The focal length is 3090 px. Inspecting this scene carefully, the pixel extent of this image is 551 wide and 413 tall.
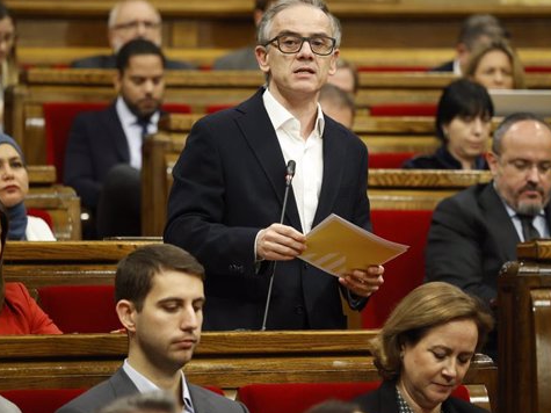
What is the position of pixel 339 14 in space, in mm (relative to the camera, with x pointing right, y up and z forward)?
(244, 735, 11824)

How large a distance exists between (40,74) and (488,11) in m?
3.50

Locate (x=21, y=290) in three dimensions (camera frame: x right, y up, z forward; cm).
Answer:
(-43, -14, 528)

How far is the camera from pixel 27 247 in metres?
5.51

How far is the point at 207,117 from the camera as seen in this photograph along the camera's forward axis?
16.6 ft

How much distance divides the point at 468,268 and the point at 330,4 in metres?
5.86

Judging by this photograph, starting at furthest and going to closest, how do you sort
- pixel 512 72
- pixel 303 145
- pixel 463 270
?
pixel 512 72
pixel 463 270
pixel 303 145

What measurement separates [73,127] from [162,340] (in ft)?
14.0

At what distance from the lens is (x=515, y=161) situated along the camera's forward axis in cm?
648

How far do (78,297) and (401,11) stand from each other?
6.59m

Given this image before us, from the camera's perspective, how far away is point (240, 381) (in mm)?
4654

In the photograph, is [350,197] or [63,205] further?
[63,205]

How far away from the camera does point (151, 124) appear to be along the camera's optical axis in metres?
8.46

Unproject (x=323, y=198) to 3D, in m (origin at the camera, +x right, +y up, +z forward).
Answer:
(0.08, 0.01, 5.03)

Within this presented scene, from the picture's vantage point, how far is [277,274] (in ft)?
16.4

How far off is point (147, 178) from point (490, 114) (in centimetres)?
92

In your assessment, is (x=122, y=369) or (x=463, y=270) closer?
(x=122, y=369)

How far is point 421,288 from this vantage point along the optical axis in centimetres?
476

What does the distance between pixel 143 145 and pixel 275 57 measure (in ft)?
7.80

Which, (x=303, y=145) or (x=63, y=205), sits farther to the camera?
(x=63, y=205)

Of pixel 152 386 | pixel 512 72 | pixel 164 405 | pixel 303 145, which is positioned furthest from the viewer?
pixel 512 72

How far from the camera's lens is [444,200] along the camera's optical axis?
6.45 metres

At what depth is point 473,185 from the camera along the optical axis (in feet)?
22.3
